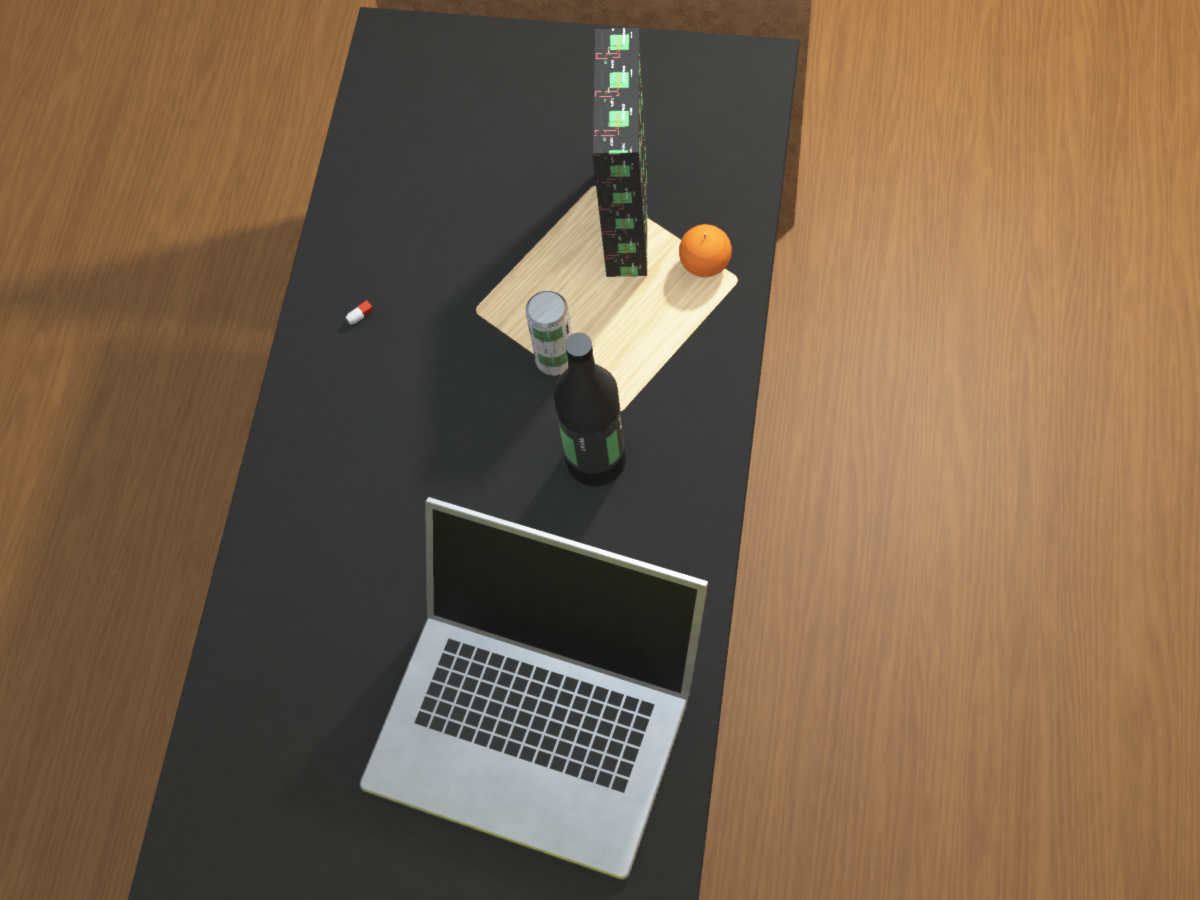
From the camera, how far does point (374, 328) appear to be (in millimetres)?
2210

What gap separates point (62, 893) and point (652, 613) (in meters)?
1.21

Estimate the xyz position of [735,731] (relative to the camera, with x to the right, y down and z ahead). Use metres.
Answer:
(0.211, 0.437, 2.572)

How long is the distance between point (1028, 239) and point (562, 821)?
4.991 feet

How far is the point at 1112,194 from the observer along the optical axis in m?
2.95

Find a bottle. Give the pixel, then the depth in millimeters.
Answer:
(589,416), 1919 millimeters

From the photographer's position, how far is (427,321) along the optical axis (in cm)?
221.0

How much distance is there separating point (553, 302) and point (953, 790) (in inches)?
40.41

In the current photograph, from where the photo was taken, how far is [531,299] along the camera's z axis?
2.06 meters

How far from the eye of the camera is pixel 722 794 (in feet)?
8.31

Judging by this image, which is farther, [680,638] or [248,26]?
[248,26]

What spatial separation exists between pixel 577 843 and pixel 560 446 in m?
0.51

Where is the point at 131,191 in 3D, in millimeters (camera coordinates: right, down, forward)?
(-873, -482, 3085)

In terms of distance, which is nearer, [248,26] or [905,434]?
[905,434]

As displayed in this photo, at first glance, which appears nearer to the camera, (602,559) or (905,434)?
(602,559)

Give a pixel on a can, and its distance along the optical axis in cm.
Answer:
(549, 331), 205.0 cm

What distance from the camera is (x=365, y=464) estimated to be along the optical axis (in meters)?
2.12

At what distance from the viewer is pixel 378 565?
2.06 meters

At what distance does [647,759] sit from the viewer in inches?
75.74
